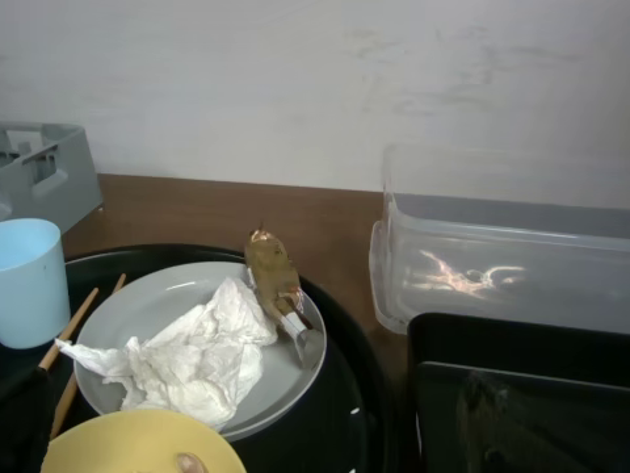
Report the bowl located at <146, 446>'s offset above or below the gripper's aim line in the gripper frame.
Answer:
down by 13.2 centimetres
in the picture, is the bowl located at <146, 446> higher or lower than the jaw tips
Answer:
lower
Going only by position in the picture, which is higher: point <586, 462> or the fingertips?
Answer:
the fingertips
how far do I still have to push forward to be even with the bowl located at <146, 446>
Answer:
9.2 centimetres
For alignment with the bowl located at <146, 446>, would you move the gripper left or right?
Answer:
left
